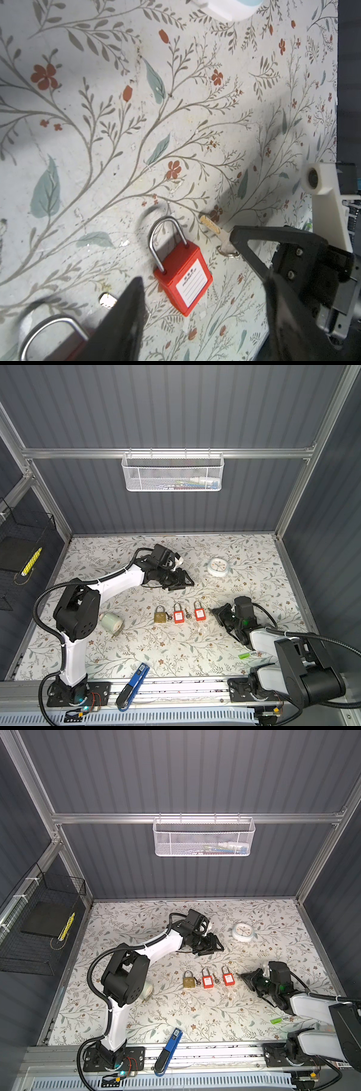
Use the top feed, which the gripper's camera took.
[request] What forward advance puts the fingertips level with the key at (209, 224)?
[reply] 12.5 centimetres
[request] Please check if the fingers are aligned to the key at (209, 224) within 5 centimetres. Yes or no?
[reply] no
